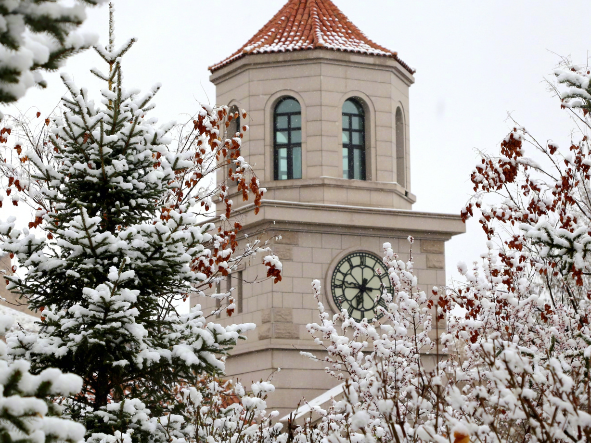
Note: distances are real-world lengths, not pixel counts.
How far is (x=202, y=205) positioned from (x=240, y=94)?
57.5 ft

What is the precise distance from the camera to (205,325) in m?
19.6

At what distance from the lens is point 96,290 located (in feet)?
53.4

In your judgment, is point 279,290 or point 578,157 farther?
point 279,290

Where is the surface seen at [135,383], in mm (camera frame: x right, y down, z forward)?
(-1695, 1713, 19683)

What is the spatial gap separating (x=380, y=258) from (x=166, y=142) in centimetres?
2289

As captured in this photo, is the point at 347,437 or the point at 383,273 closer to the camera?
the point at 347,437

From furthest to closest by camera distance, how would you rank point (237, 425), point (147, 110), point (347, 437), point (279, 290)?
point (279, 290) > point (147, 110) > point (237, 425) > point (347, 437)

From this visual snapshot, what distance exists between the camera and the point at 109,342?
1718 centimetres

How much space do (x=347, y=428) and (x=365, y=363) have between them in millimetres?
9816

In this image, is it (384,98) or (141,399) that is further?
(384,98)

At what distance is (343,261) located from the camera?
41.6 m

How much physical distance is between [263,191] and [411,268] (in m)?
8.86

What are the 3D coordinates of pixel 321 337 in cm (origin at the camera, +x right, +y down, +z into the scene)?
(54, 241, 3845)

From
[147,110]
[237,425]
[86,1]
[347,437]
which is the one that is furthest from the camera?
[147,110]

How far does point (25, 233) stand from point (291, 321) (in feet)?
73.4

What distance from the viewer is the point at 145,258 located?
17906mm

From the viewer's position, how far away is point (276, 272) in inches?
973

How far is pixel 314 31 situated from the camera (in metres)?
44.9

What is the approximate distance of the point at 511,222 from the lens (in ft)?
80.5

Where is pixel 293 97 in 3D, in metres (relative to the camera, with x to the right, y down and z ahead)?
(-0.04, -2.94, 43.90)

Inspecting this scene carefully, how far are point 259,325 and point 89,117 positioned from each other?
72.5 feet

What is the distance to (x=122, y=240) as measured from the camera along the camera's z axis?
1766 centimetres
